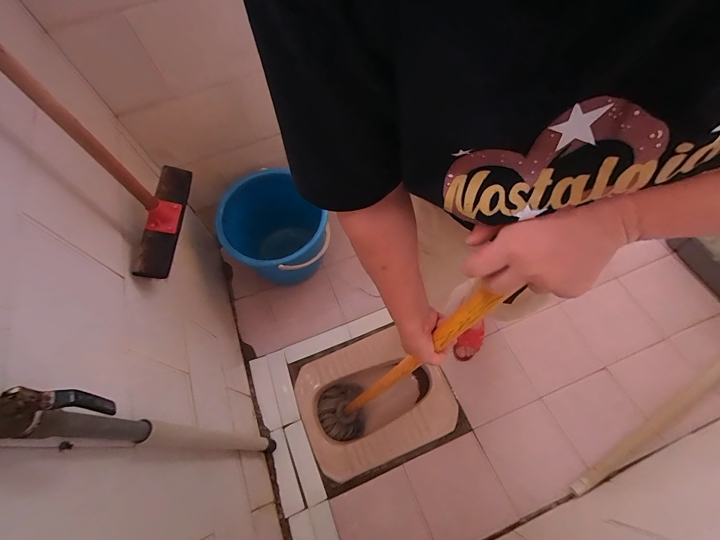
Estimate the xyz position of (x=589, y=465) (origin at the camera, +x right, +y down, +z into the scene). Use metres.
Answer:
(0.644, 0.548, 0.942)

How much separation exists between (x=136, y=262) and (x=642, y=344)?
1.44 metres

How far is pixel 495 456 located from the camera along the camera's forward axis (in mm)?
997

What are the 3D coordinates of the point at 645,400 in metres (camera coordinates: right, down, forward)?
(0.863, 0.396, 1.016)

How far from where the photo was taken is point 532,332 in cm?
114.0

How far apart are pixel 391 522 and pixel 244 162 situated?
1.20 meters

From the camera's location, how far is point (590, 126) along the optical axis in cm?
20.3

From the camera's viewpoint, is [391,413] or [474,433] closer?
[474,433]

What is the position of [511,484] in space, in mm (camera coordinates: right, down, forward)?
(430, 607, 953)

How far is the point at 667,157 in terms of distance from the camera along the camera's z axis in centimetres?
18.9

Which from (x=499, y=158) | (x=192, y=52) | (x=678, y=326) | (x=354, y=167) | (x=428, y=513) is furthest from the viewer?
(x=678, y=326)

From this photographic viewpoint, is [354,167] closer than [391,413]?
Yes

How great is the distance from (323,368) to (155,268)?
2.218 ft

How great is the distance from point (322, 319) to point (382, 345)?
25.4cm

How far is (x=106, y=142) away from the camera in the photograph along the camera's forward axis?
796 millimetres

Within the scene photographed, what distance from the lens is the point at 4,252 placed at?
40.6 cm

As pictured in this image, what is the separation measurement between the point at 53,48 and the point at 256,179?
1.757ft

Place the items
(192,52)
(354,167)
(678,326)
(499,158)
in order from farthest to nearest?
(678,326) > (192,52) > (354,167) > (499,158)

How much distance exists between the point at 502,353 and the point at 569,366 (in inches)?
8.02

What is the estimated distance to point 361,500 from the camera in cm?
98.9

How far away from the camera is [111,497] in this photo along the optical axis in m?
0.67

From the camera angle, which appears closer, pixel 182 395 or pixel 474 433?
pixel 182 395

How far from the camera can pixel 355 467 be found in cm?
103.5
